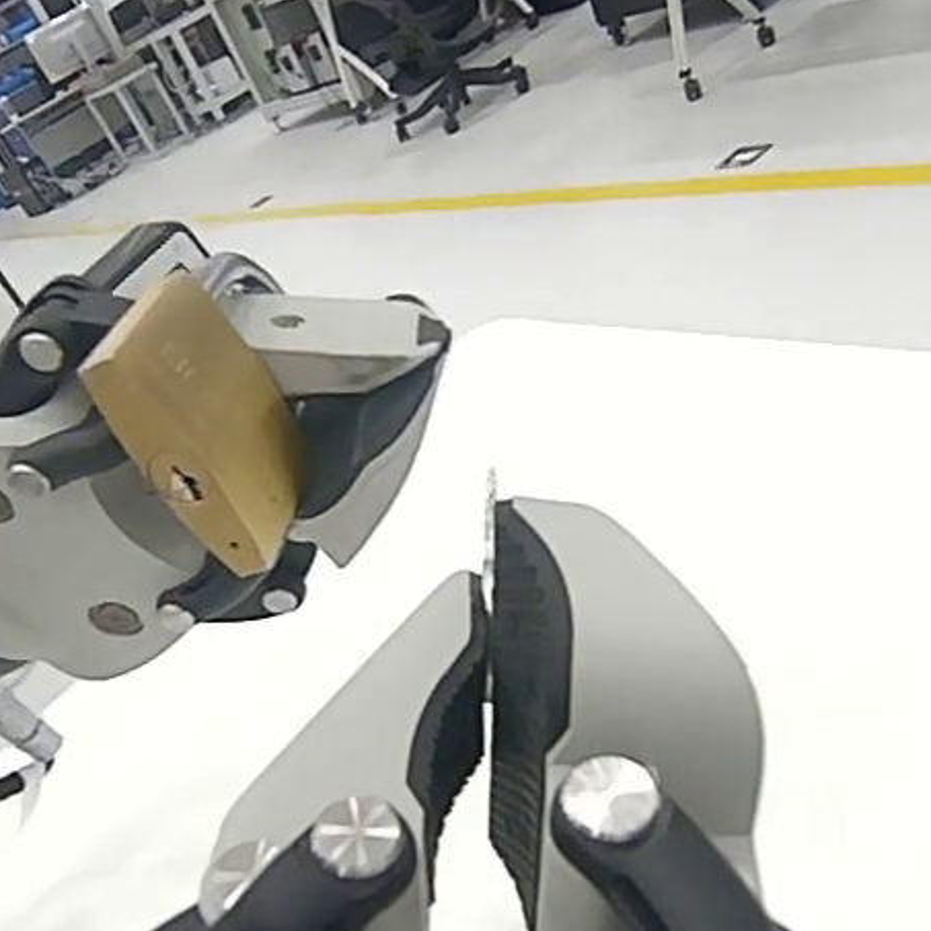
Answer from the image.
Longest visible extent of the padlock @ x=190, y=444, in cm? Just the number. 4.8
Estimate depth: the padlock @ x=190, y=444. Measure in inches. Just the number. 6.4
